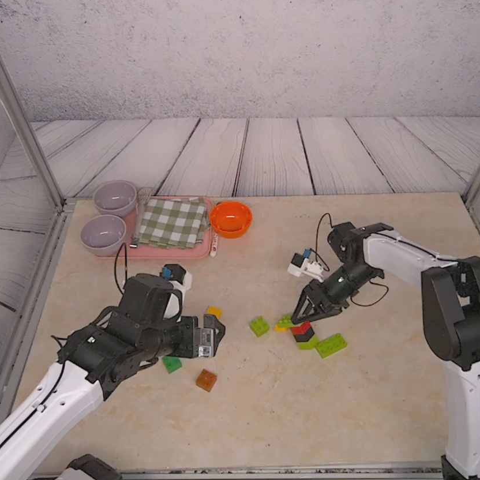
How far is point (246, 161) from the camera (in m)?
1.180
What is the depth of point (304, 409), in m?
0.859
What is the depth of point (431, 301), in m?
0.587
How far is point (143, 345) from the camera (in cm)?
60.7
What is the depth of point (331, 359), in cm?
92.7
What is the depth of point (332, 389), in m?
0.889
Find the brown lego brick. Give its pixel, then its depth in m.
(205, 379), 0.883 m
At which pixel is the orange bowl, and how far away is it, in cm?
(231, 220), 113.9 cm
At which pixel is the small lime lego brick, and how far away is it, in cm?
(260, 326), 96.0 cm
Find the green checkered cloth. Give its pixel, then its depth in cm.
(180, 222), 116.6 cm
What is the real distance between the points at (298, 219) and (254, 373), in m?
0.455
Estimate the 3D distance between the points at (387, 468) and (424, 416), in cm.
12.3
